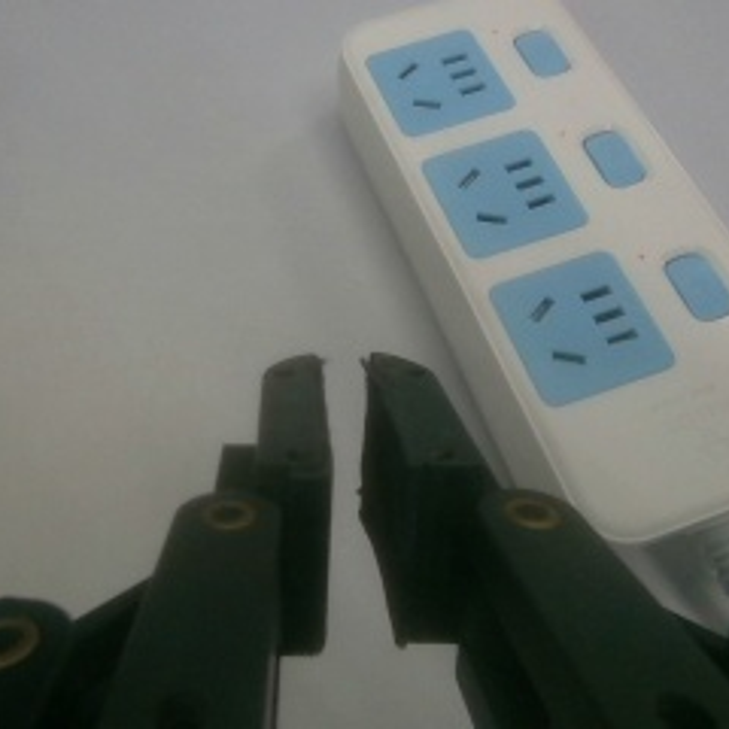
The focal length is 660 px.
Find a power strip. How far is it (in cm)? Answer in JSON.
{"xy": [666, 408], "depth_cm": 15.0}
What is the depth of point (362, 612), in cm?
16.5
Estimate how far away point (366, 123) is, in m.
0.20
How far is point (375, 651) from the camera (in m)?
0.16
